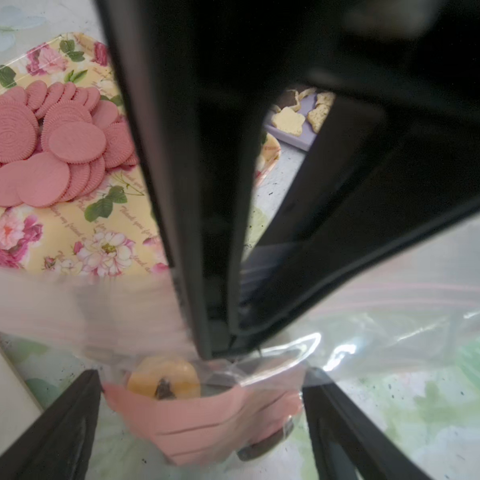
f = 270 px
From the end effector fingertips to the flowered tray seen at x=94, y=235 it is 142 mm.
